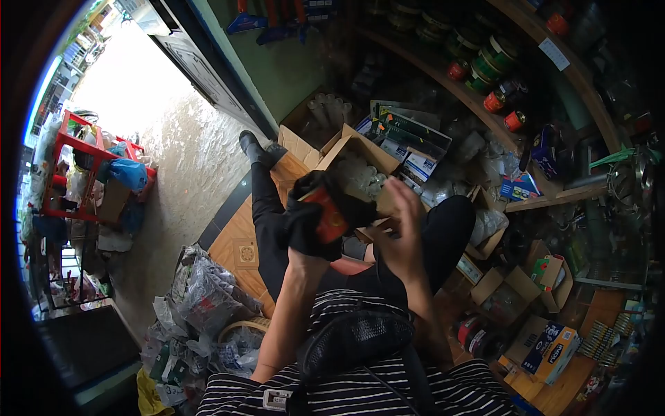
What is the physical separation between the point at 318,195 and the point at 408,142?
0.57 meters

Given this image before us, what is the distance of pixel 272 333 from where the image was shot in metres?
0.31

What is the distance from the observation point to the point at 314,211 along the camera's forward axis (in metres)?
0.25

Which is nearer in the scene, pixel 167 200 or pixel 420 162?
pixel 420 162

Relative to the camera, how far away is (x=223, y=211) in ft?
3.38

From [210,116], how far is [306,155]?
35.23 inches

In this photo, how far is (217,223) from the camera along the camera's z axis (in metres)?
1.02

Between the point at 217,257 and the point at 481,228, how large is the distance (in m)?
1.38

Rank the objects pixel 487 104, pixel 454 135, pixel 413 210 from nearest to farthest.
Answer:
pixel 413 210 < pixel 487 104 < pixel 454 135

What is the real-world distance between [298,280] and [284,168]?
0.91 meters

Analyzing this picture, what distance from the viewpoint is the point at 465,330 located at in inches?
34.39

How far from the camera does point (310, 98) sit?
87.7cm

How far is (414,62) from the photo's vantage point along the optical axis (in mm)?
531

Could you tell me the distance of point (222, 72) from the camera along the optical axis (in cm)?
50.5

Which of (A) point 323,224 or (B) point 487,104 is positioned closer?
(A) point 323,224

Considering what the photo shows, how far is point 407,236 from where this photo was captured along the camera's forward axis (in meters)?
0.30

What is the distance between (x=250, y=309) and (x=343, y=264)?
65.9 cm

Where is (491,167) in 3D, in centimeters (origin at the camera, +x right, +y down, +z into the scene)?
(68.9, -21.4, 80.4)

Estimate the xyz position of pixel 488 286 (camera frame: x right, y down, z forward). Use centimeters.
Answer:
(69.7, 35.3, 81.6)

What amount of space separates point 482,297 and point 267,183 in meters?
1.15

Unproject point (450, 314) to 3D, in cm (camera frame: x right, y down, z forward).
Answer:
(61.4, 58.3, 102.5)

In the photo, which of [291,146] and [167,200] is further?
[167,200]

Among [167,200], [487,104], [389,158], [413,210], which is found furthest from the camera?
[167,200]
